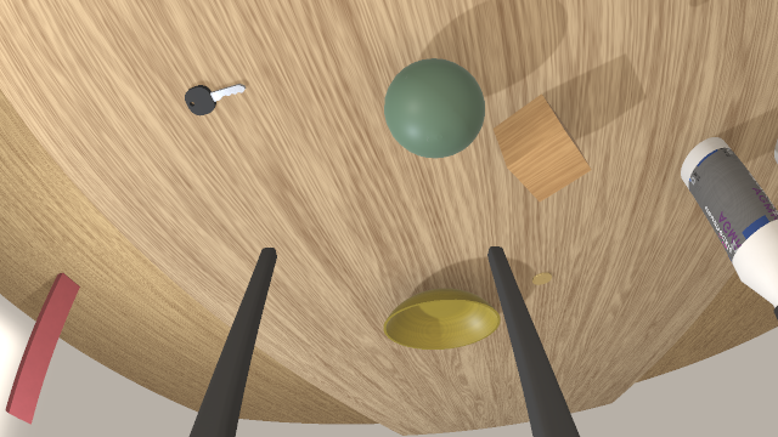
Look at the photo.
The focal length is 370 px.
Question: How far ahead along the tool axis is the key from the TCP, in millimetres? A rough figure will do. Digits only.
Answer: 108

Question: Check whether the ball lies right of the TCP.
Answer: Yes

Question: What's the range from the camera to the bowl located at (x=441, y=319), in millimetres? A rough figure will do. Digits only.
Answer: 439

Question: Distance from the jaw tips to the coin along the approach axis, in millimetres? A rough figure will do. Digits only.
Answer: 136

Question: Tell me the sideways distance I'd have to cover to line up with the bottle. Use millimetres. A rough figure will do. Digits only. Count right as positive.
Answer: +267

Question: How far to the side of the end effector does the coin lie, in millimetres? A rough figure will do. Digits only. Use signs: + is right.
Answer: +174

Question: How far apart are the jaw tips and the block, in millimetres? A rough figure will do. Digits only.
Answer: 116

